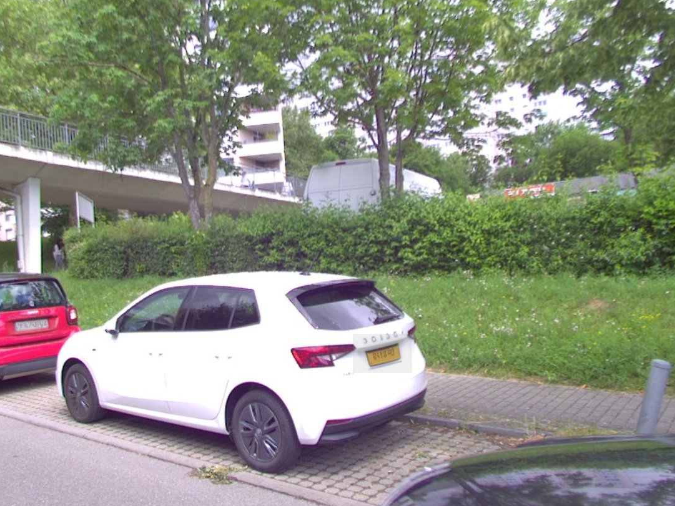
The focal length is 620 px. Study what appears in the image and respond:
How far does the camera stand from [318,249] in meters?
12.8

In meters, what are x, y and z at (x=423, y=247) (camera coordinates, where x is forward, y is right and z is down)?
(11.79, 1.55, -0.09)

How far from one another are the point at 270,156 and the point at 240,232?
151 feet

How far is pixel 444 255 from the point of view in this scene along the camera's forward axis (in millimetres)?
11680

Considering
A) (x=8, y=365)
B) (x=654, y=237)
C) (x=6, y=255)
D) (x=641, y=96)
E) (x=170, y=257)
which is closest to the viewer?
(x=641, y=96)

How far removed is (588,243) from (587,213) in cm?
48

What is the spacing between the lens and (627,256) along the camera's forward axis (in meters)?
10.2

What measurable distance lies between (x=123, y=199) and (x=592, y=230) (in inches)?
896

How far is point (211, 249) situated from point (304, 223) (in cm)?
248

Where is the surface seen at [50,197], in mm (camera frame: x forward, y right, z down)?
(25182, -12142, -2308)

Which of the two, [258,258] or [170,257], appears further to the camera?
[170,257]

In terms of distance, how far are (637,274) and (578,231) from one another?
111 centimetres

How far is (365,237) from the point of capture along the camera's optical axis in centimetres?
1224

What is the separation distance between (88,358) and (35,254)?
17643mm

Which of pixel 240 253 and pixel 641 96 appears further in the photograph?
pixel 240 253

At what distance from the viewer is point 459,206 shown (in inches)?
455

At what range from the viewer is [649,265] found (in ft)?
33.3

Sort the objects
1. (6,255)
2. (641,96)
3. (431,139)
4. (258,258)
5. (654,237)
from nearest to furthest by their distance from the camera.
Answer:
(641,96), (654,237), (431,139), (258,258), (6,255)

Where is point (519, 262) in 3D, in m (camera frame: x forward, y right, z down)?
(10.95, 3.00, 0.16)

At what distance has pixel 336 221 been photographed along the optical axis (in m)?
12.7

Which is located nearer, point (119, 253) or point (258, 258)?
point (258, 258)

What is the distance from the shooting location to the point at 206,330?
5.12m

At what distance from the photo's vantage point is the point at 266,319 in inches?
186
